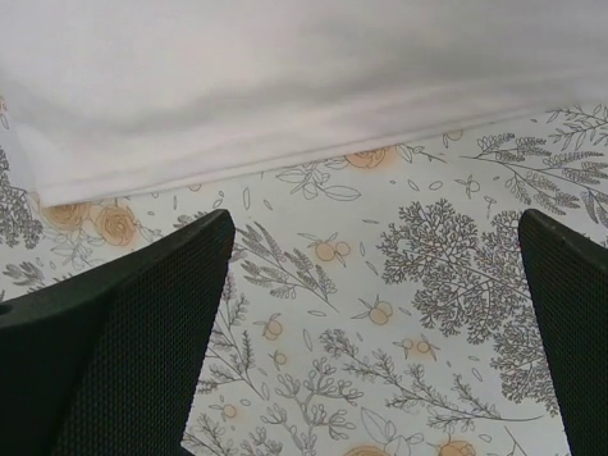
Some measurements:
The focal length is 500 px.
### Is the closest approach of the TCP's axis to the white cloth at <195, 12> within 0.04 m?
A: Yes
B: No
B

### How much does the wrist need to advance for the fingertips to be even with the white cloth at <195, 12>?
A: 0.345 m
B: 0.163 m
B

